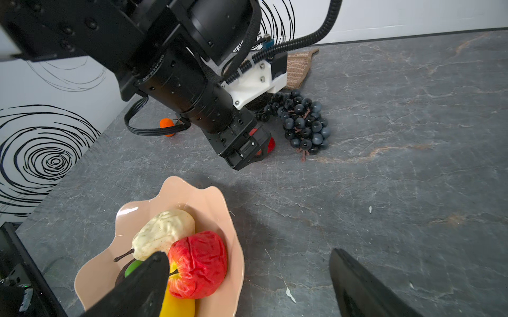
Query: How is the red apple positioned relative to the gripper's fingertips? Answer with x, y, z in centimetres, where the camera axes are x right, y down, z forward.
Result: (-5.6, 5.4, 10.9)
